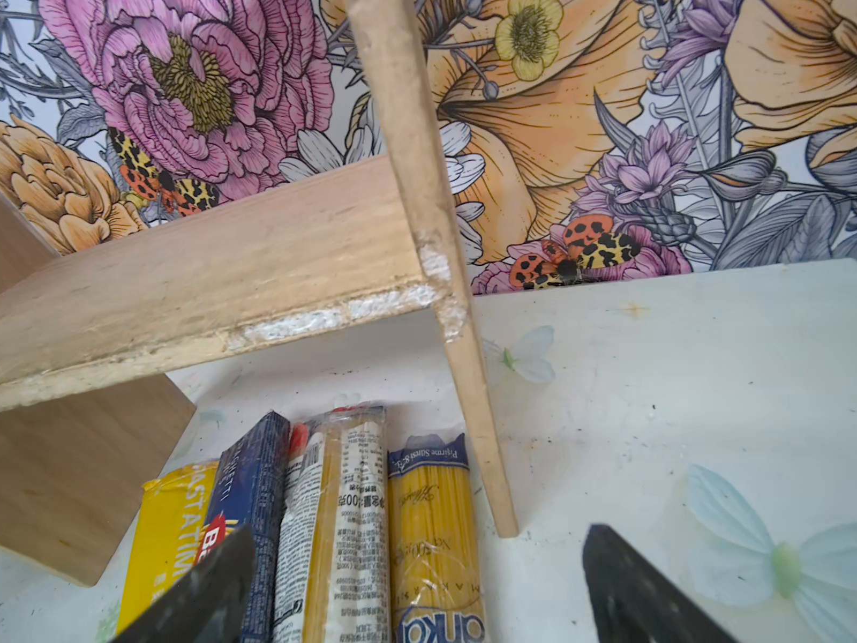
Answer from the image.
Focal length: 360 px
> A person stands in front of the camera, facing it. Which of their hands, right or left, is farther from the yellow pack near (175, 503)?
Left.
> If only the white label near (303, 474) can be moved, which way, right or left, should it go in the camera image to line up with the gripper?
Right.
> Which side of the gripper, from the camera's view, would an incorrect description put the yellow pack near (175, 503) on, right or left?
Right.
